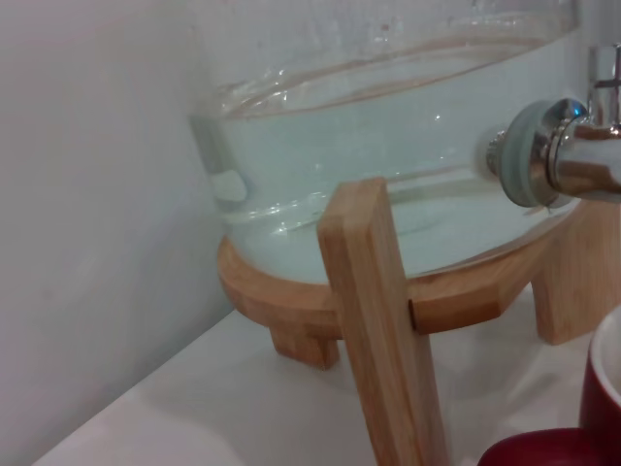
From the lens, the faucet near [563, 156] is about 177 millimeters away.
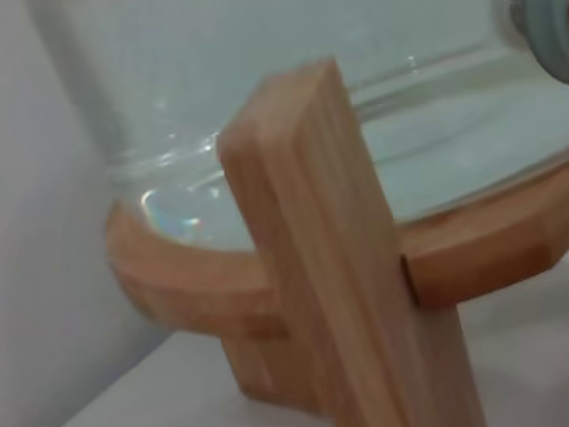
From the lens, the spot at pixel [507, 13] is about 213 millimeters away.
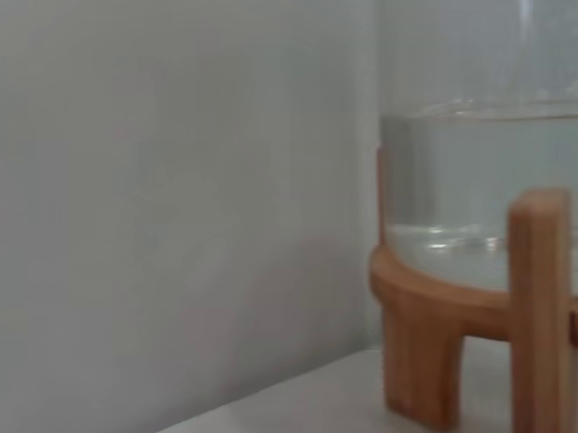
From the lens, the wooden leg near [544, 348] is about 254 millimeters away.
